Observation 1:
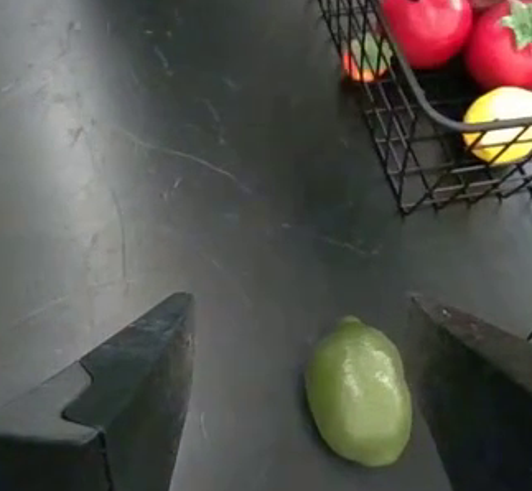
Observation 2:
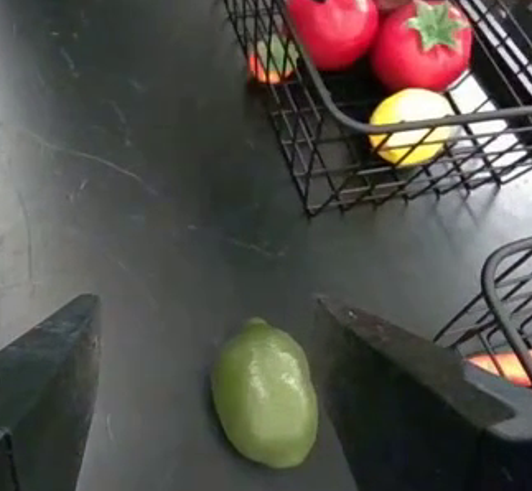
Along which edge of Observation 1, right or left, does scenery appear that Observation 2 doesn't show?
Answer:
left
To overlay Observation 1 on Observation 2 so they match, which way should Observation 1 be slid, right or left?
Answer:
left
